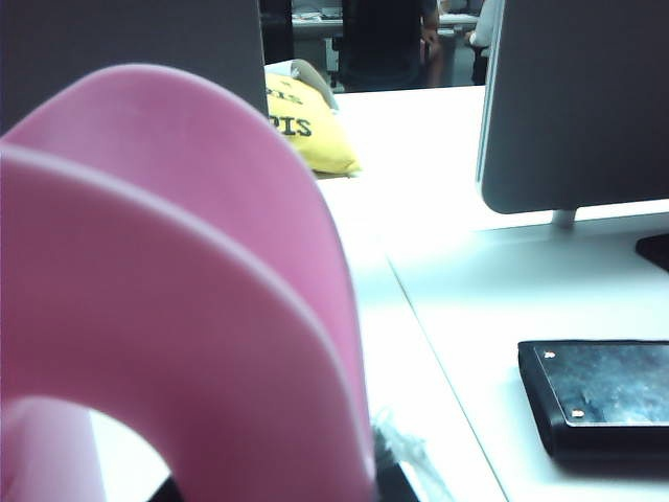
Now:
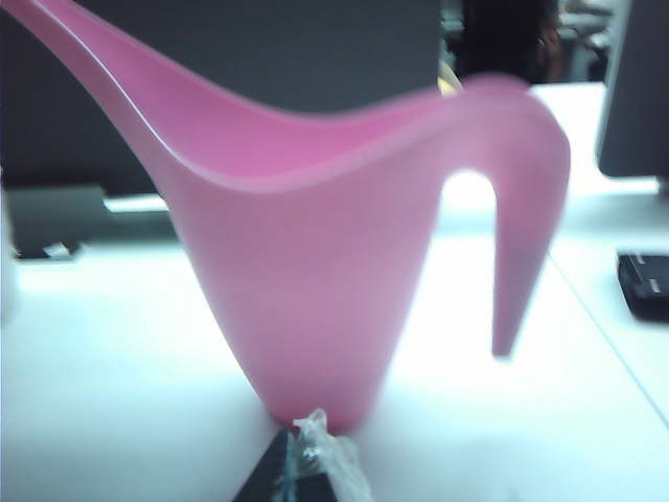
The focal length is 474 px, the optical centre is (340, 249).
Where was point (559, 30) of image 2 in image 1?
[439, 30]
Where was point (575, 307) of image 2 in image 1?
[465, 444]
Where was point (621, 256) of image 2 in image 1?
[522, 344]
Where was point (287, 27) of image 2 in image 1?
[19, 17]
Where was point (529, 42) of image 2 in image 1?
[410, 41]
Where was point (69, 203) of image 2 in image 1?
out of view
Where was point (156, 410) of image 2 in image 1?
out of view
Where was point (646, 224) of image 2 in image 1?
[544, 272]
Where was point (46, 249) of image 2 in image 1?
out of view
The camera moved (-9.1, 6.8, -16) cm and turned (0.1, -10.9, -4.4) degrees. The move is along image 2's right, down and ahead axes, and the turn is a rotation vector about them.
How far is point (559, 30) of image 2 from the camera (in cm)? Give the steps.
In image 1: (439, 30)
Lens distortion: small
Corrected for the turn = (439, 30) rotated by (-0.1, 10.9, 4.4) degrees = (556, 29)
Shift in x = 556 - 559 = -3 px, too small to triangulate
Estimated depth ≈ 310.9 cm
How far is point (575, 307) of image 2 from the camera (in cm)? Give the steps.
In image 1: (465, 444)
Lens distortion: small
Corrected for the turn = (465, 444) rotated by (-0.1, 10.9, 4.4) degrees = (551, 472)
Shift in y = 472 - 307 = 165 px
Pixels from centre = 472 - 249 = 223 px
Depth = (focal length × move down - pixels from centre × move ahead) / shift = (474 × 6.8 - 223 × (-16)) / 165 = (3223.2 - (-3568)) / 165 = 6791.2 / 165 = 41.2 cm
